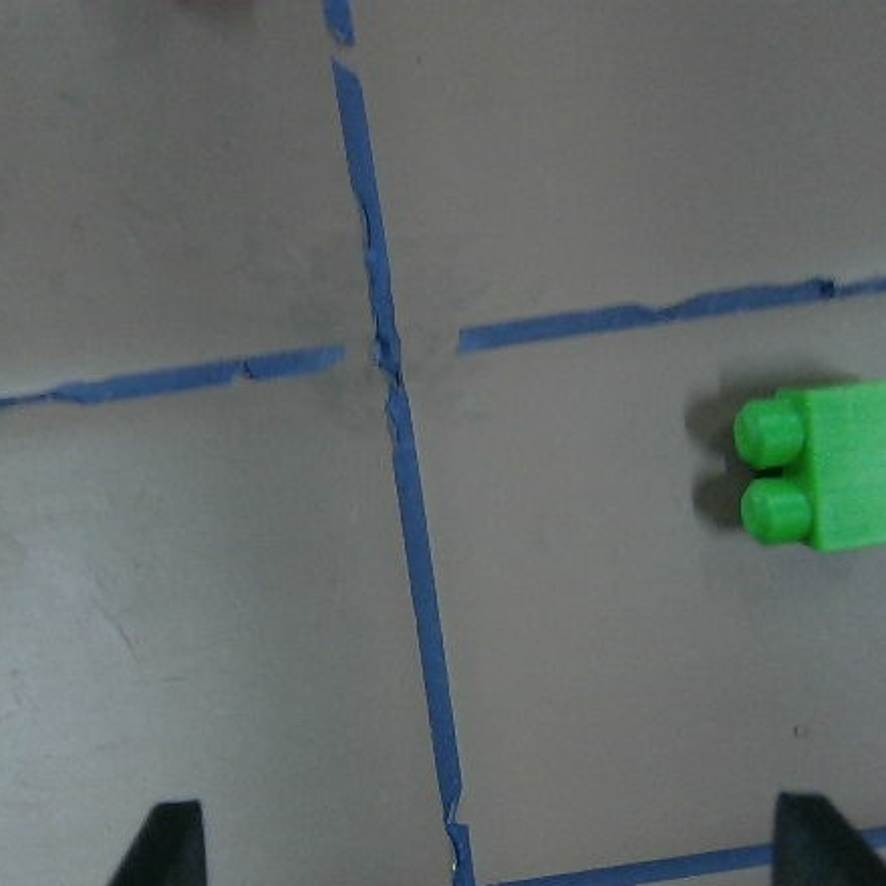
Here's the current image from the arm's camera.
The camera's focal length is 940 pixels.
Compared with the jaws, the green block at (828,448) is off to the right.
